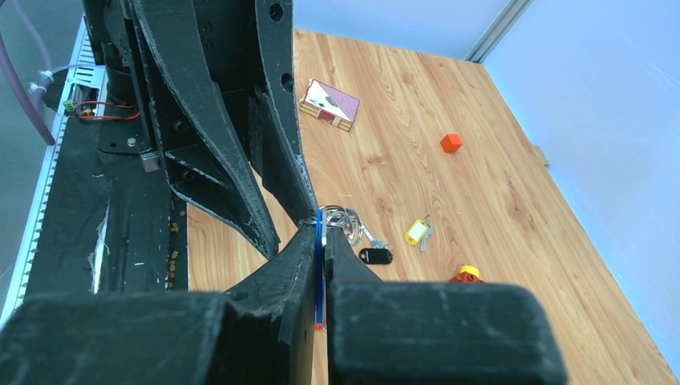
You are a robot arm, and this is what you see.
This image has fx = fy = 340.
camera-to-spot at <214, 65> distance:
0.168 m
measured distance the spot at <413, 26> to the spot at <624, 285>:
0.676 m
depth to the spot at <624, 285>:
0.604 m
the spot at <393, 288> range from camera:
0.034 m
the spot at <413, 26> z distance from camera:
0.804 m
dist the spot at <316, 151> to the spot at <428, 74>:
0.388 m
